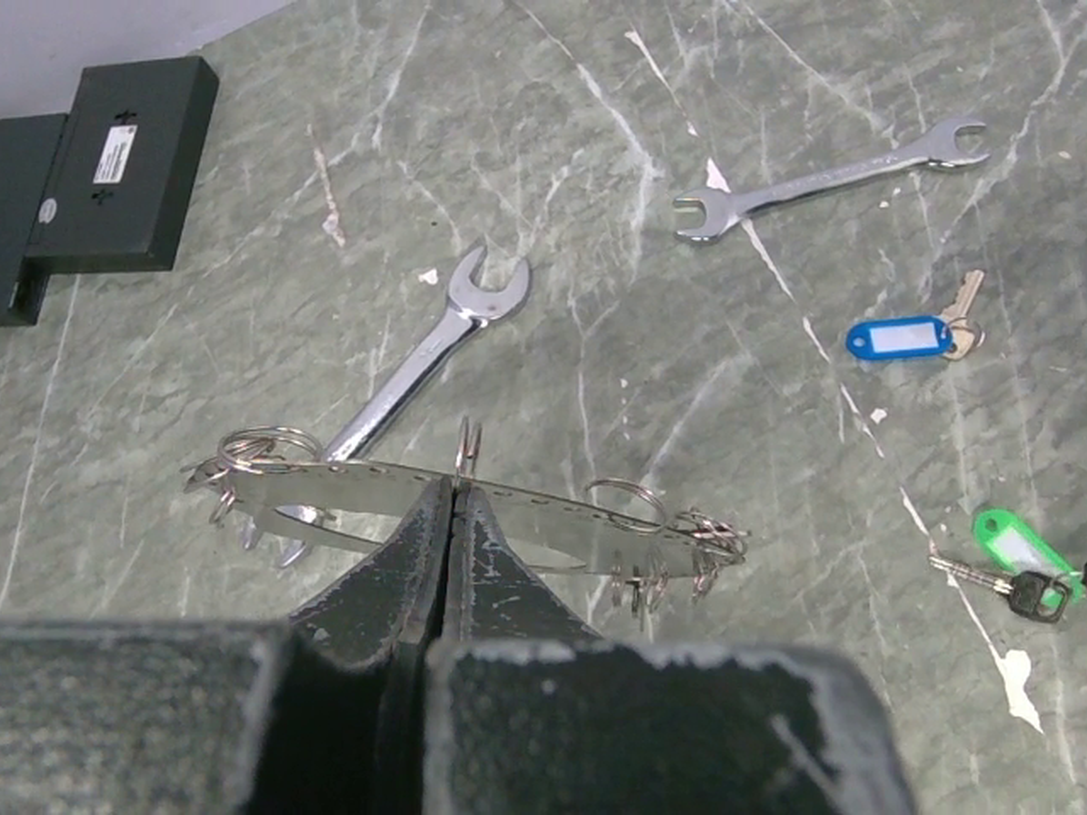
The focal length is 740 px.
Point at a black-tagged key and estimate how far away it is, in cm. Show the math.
Location: (1038, 598)
Opposite edges: (1012, 589), (1065, 606)
Size in pixels = sqrt((1065 - 1012)**2 + (606 - 589)**2) = 56 px
True size ~ 2.3 cm
Depth = focal length * true size / size in pixels = 740 * 2.3 / 56 = 30.4 cm
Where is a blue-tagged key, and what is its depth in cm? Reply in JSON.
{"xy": [902, 338], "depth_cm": 37.1}
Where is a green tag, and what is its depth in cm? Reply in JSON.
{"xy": [1008, 539], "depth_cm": 33.0}
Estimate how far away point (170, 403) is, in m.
0.462
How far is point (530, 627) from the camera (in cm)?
7.9
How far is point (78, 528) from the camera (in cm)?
44.8
